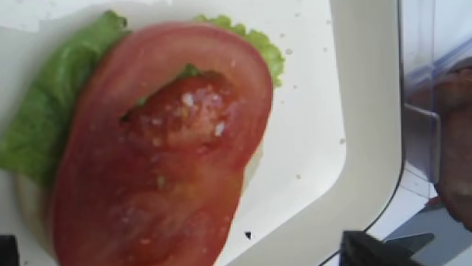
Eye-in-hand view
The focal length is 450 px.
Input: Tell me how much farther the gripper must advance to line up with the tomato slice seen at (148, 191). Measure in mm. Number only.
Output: 21
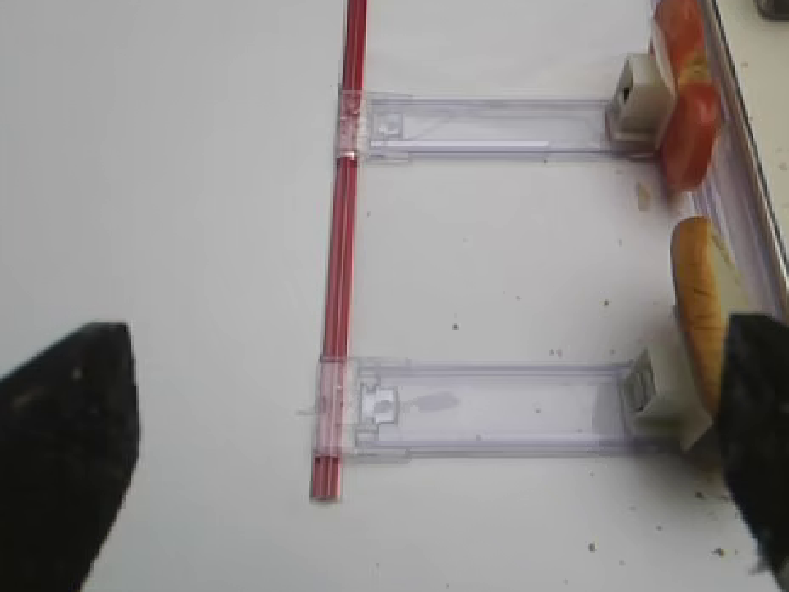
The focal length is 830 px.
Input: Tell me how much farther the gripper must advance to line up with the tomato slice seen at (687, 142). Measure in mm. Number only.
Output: 226
